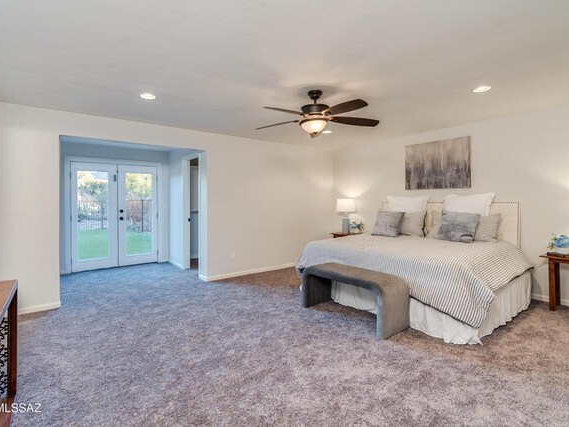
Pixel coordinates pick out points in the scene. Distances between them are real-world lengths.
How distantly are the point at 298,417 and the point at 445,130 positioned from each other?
14.4 feet

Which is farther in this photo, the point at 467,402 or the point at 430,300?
the point at 430,300

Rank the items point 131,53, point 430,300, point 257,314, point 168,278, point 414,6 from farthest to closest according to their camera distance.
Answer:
1. point 168,278
2. point 257,314
3. point 430,300
4. point 131,53
5. point 414,6

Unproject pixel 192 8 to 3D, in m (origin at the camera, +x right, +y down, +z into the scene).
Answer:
(-0.52, -1.16, 1.72)

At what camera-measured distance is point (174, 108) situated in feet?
11.5

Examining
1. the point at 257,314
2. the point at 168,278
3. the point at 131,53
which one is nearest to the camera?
the point at 131,53

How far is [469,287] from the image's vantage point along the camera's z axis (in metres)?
2.72

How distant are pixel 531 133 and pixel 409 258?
95.0 inches

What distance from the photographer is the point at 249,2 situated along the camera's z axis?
1.68m

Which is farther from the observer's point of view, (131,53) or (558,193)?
(558,193)

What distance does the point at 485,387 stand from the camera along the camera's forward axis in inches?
82.2

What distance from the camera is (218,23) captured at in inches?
73.8

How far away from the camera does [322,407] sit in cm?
188

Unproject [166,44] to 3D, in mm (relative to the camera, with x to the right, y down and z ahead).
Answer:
(-820, -1170, 2109)

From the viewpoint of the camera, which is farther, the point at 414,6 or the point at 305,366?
the point at 305,366

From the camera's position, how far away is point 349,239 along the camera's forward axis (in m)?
4.19

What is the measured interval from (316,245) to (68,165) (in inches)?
175

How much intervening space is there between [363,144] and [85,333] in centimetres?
503

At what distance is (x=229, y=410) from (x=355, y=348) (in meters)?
1.22

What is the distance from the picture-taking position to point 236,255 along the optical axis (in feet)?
16.8

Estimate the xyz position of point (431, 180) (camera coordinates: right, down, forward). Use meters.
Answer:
(2.24, -0.50, 4.80)

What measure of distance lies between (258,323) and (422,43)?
2.77 metres

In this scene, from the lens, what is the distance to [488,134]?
423 centimetres
